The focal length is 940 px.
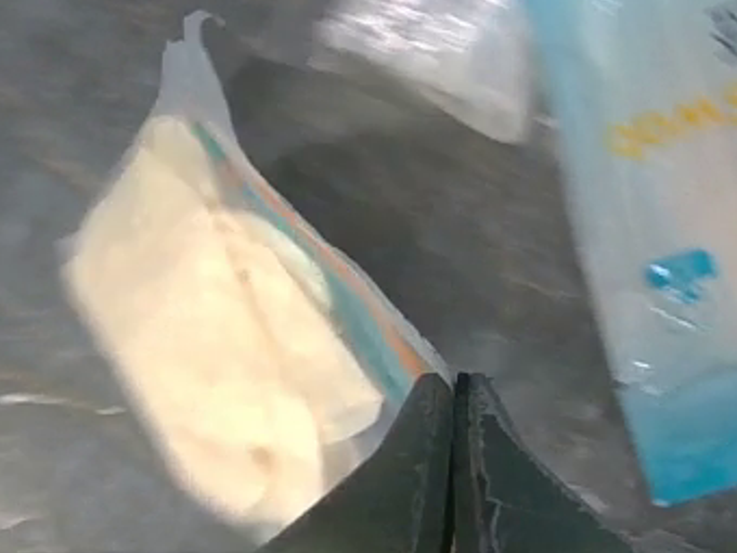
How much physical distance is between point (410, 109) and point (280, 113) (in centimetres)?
3.2

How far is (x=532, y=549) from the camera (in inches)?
3.09

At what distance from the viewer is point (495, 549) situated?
0.08 metres

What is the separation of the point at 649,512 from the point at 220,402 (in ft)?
0.32

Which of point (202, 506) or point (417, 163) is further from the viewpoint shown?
point (202, 506)

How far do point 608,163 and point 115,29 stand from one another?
125 millimetres

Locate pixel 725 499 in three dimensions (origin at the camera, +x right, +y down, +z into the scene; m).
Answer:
(0.080, 0.050, 0.202)

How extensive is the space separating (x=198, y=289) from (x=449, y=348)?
0.06 meters

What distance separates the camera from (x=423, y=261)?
0.22 metres

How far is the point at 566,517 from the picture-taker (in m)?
0.09

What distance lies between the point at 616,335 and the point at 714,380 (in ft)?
0.07

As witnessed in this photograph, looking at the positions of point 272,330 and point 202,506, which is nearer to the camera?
point 272,330

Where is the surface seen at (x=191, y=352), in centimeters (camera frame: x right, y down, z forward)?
(-3.5, 1.5, 19.5)

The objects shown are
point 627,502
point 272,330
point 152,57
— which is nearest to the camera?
point 272,330

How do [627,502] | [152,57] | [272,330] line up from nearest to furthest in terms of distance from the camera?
[272,330] → [627,502] → [152,57]

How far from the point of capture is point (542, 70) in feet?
0.66

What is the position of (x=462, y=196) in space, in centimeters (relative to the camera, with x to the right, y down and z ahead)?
(2.2, -1.8, 21.3)

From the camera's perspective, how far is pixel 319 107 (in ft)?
0.72

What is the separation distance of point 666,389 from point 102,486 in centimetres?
14.4

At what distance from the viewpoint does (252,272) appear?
0.18 m

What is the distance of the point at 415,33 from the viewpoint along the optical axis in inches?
8.15

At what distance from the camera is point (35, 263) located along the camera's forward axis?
0.809 feet

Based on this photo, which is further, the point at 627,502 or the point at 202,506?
the point at 202,506
